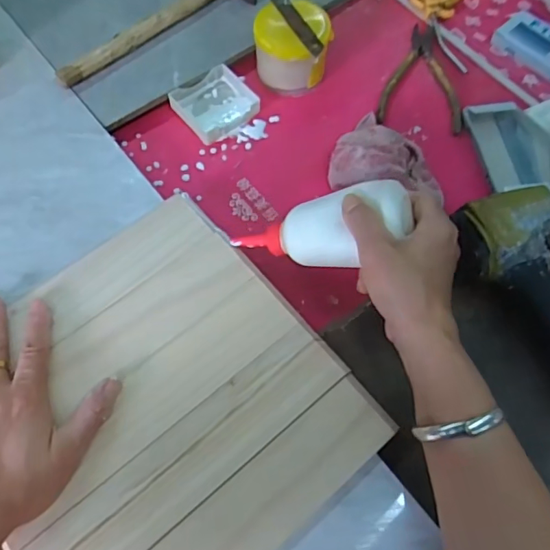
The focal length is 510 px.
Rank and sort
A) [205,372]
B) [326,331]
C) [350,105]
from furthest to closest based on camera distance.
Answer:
1. [350,105]
2. [326,331]
3. [205,372]

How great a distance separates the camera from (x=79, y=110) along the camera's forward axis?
20.89 inches

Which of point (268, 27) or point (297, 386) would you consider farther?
point (268, 27)

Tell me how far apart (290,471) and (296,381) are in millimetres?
67

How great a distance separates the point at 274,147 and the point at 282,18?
12.9cm

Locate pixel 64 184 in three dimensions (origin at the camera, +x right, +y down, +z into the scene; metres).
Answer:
(-0.203, -0.088, 0.491)

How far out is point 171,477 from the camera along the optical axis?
37.3 cm

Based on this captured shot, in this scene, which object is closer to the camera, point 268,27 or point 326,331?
point 326,331

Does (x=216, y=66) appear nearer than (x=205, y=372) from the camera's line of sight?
No

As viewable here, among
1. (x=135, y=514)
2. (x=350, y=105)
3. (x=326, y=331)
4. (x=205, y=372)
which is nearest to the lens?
(x=135, y=514)

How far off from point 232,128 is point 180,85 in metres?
0.075

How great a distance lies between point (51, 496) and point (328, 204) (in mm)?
296

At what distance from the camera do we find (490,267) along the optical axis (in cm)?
42.3

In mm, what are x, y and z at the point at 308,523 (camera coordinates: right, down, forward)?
(25, 182, 372)

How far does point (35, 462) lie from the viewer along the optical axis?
0.350m

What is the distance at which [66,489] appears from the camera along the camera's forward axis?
0.370 metres

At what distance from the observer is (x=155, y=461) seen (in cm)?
37.8

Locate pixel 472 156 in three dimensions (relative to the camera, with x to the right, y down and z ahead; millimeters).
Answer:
(203, -122, 522)

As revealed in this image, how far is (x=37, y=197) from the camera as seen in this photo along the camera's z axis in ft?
1.590

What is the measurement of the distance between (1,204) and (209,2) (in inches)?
12.90

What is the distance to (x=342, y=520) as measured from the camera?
375 millimetres

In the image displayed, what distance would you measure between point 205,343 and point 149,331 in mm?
47

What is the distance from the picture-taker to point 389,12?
0.620m
